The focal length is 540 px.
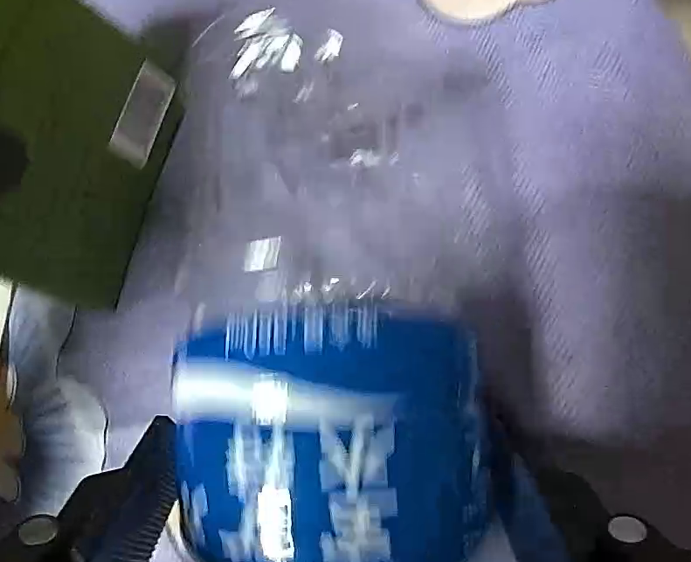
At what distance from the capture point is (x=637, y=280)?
0.117 meters

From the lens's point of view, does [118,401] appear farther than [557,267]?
Yes

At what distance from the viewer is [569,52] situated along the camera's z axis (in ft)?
0.452

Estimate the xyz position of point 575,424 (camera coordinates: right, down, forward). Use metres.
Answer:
(0.053, 0.033, 0.114)

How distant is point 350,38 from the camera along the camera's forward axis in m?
0.174

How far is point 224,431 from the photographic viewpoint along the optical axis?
0.088m

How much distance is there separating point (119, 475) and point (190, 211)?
0.107m

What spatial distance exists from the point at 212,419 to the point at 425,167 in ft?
0.305

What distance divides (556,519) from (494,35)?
0.138 m

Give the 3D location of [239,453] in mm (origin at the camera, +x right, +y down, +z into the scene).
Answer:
(-18, 29, 86)

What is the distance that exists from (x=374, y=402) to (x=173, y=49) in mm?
190

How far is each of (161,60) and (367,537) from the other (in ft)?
0.557

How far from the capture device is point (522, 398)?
121 millimetres

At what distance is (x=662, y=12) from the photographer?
13.0 cm

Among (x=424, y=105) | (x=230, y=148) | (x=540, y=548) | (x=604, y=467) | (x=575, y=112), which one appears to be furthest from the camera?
(x=230, y=148)

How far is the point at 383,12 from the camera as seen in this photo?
0.172 meters

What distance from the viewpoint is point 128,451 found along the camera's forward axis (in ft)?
0.529

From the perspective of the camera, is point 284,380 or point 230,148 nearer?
point 284,380

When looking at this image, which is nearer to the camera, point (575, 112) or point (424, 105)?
point (575, 112)

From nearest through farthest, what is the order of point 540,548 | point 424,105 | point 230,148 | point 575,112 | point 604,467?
point 540,548 < point 604,467 < point 575,112 < point 424,105 < point 230,148

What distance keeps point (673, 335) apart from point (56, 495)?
0.682 feet

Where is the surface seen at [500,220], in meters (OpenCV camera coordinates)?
(0.040, -0.016, 0.135)

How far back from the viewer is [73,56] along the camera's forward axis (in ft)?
0.463
